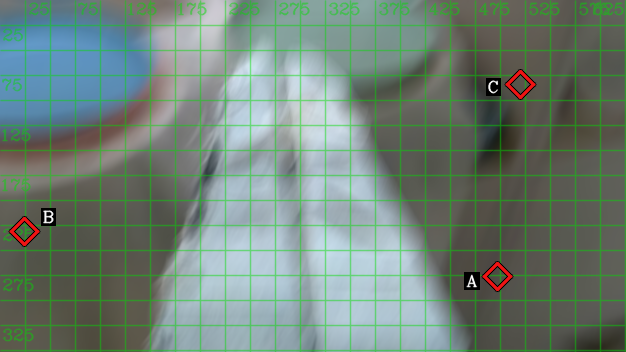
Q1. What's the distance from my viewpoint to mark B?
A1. 17.3 in or so.

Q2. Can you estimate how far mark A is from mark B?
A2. That's roughly 19.6 in.

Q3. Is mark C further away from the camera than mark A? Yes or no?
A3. No

